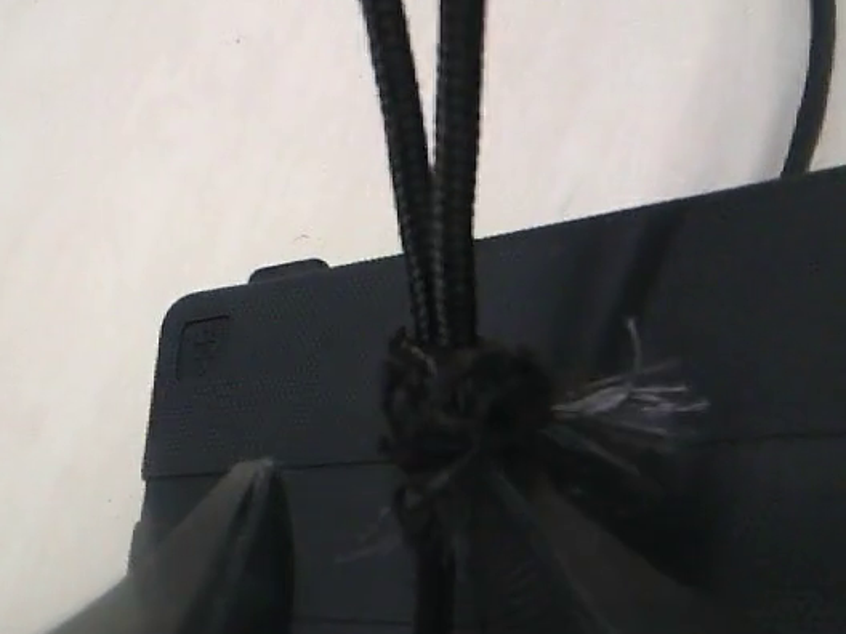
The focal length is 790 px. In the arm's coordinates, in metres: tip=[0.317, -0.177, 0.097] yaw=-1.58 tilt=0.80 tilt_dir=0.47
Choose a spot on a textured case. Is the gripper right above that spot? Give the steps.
Textured case: at (753, 284)
Spot straight below the gripper: (562, 581)
Error right in the image ≈ 0.058 m
Error up in the image ≈ 0.057 m
Image right, in the arm's axes = (cos(yaw), sin(yaw)) = (cos(-1.58), sin(-1.58)) = (-0.009, -1.000)
Image up, in the arm's axes = (-sin(yaw), cos(yaw)) = (1.000, -0.009)
Move = error right × image right + error up × image up = 0.058 × (-0.009, -1.000) + 0.057 × (1.000, -0.009) = (0.056, -0.059) m
Target = tip + move = (0.317, -0.177) + (0.056, -0.059) = (0.373, -0.236) m
Distance to move = √(0.056² + (-0.059)²) = 0.081 m
Lined up (within 0.02 m)? 0.081 ≥ 0.02, so no
